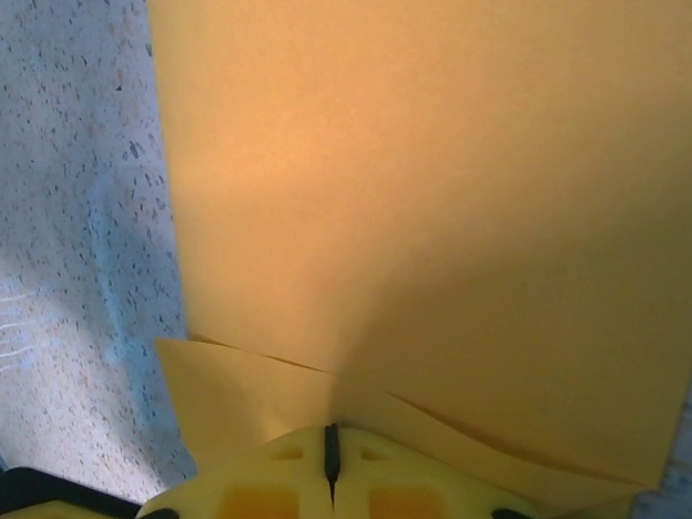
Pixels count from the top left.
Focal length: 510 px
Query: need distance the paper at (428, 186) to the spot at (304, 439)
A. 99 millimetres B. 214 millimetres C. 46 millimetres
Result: C
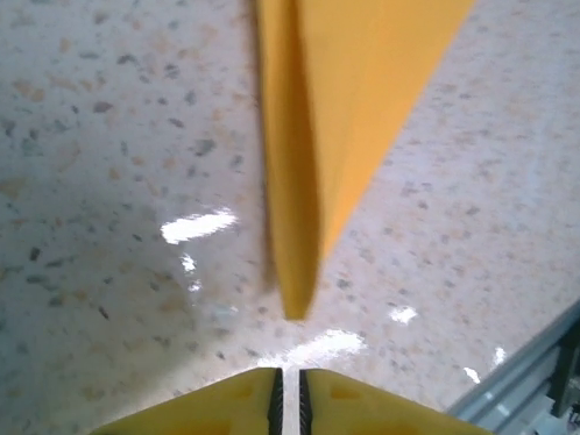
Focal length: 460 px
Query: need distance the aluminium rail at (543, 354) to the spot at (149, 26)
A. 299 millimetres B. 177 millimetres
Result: A
